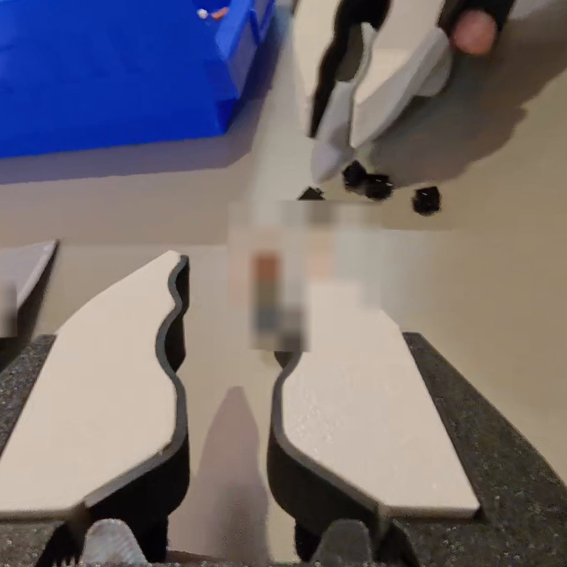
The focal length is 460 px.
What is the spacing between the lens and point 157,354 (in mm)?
87

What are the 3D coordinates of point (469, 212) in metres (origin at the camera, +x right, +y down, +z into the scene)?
(0.081, -0.032, 0.217)

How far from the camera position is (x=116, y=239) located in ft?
0.822

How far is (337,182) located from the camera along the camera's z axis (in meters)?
0.244

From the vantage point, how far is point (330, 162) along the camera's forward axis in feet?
0.837

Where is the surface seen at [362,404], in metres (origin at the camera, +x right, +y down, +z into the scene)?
(0.013, 0.021, 0.080)

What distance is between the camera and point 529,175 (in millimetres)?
223

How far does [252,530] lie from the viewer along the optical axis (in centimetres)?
15.0

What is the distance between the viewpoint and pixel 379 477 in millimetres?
68

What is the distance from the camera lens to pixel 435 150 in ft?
0.807

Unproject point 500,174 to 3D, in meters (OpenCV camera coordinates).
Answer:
(0.098, -0.051, 0.227)

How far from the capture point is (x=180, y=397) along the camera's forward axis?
0.078 metres

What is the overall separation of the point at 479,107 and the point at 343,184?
0.085m
